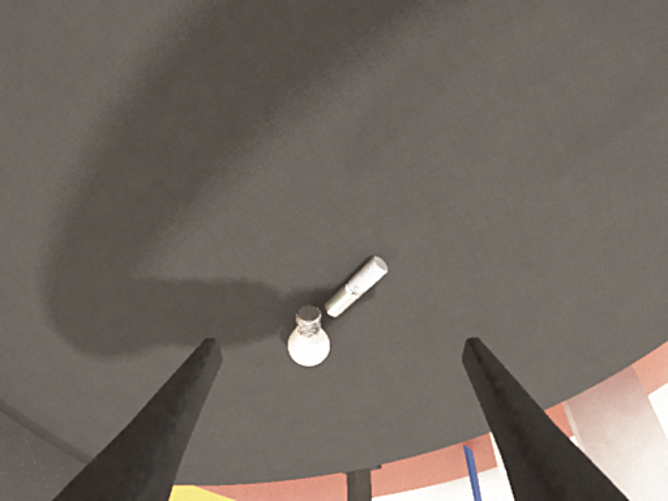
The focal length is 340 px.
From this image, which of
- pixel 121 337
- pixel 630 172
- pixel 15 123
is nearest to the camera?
pixel 15 123

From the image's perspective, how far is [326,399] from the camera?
0.28 metres

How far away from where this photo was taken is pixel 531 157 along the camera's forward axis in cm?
14.8

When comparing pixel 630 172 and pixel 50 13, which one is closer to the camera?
pixel 50 13

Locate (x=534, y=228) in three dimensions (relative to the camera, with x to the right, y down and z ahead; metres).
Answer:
(0.115, -0.012, 0.174)

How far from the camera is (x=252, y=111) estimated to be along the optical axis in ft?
0.45

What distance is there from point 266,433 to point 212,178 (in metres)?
0.29

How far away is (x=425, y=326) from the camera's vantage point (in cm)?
22.2

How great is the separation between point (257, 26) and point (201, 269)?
135 millimetres

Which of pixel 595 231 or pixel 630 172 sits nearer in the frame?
pixel 630 172

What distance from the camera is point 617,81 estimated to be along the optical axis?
0.387 feet

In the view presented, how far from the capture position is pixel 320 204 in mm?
166

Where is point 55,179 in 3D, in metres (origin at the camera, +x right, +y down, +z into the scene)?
(-0.162, -0.041, 0.151)

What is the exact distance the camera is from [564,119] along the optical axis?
0.13m

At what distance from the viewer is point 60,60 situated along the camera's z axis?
112 mm

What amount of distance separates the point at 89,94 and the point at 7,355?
0.40 m

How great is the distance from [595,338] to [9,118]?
18.53 inches
